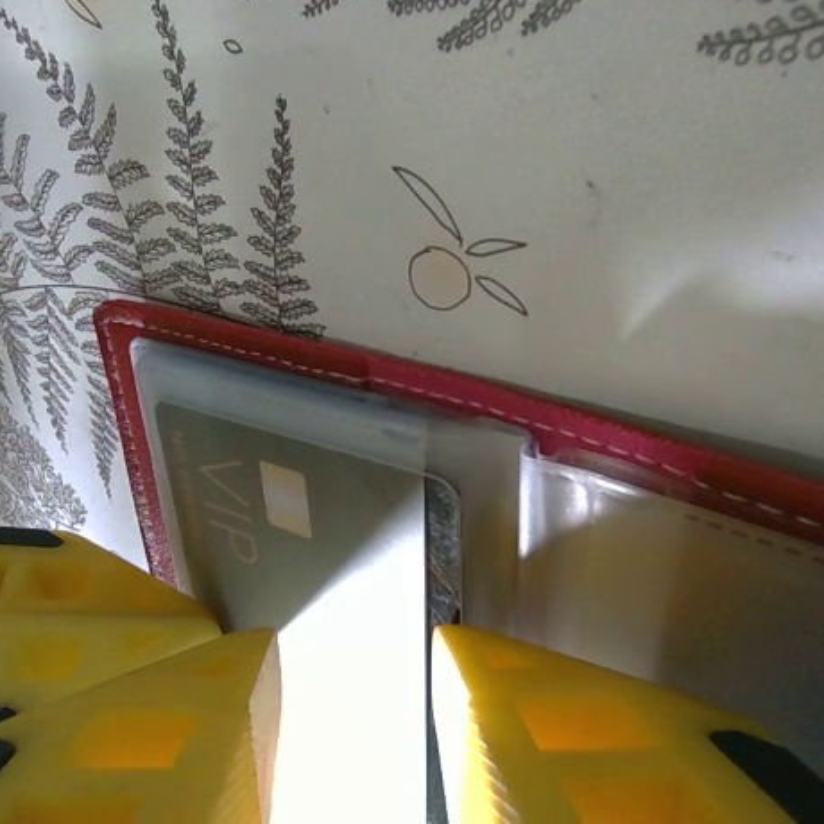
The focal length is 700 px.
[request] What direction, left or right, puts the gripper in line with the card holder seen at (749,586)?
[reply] To reach the card holder seen at (749,586), the hand has to go right.
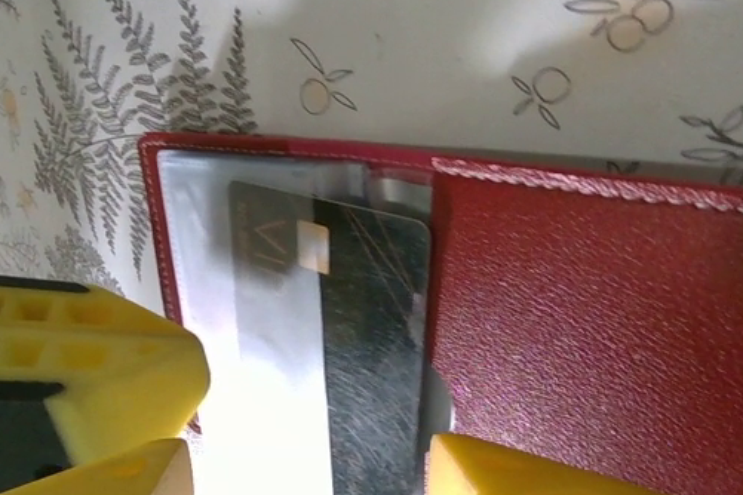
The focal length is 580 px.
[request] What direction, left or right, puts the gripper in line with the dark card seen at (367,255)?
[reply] To reach the dark card seen at (367,255), the hand has to go right.
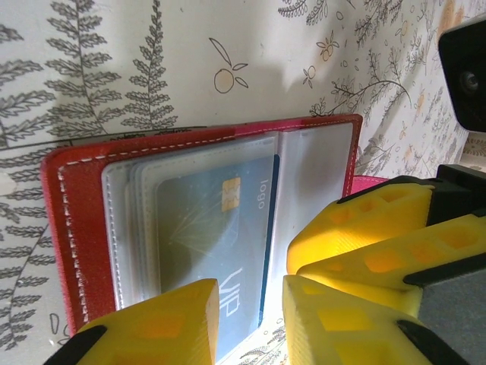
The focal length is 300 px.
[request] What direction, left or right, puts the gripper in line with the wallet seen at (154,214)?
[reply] To reach the wallet seen at (154,214), the hand has to go left.
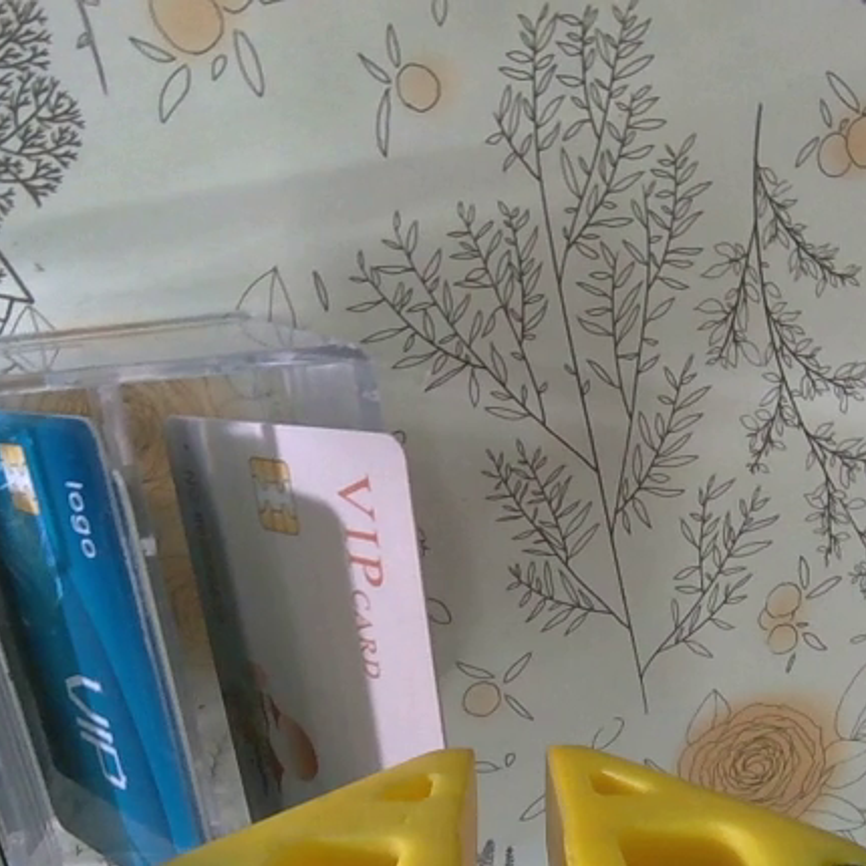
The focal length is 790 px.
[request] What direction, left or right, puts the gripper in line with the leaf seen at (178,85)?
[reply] To reach the leaf seen at (178,85), the hand has to go left.
